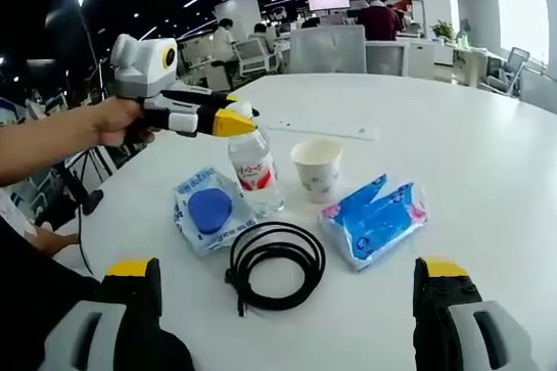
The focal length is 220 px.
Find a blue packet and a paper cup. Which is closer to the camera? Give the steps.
Blue packet: at (364, 225), depth ≈ 25.5 cm
Paper cup: at (317, 156), depth ≈ 32.4 cm
Compare the depths: 25.5 < 32.4
Answer: blue packet
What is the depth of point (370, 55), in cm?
116.4
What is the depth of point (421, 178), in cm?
33.9
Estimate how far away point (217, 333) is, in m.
0.198
